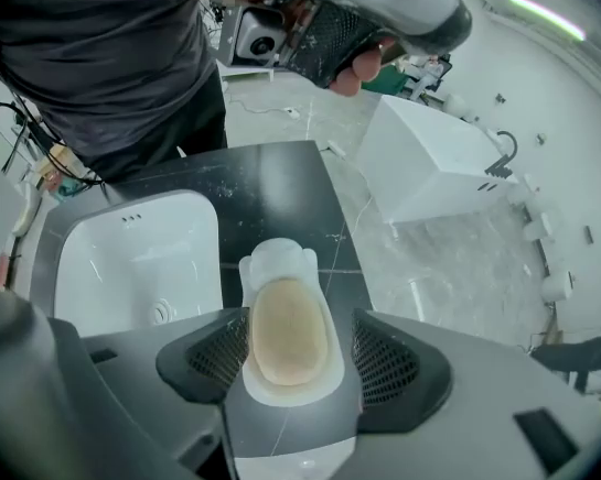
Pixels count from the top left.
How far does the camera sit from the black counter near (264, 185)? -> 24.7 cm
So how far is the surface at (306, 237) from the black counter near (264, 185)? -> 10.6 cm
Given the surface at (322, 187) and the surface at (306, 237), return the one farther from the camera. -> the surface at (322, 187)
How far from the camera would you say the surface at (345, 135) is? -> 139.1 cm
